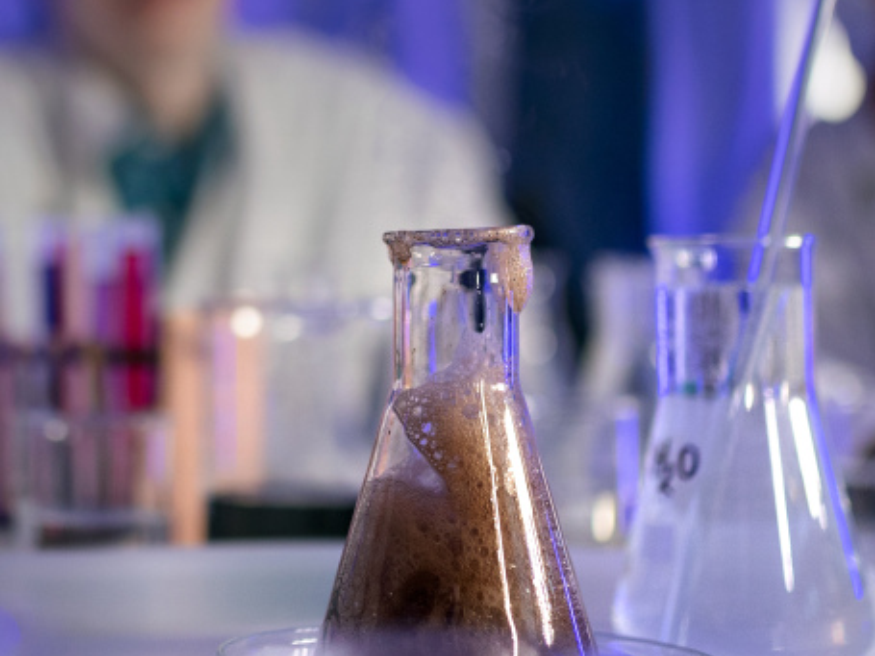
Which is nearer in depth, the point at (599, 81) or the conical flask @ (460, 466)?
conical flask @ (460, 466)

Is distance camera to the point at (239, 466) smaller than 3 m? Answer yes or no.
Yes

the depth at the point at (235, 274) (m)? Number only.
2.00

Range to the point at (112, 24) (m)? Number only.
2.09

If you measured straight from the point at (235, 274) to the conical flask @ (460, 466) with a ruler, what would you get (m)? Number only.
1.04

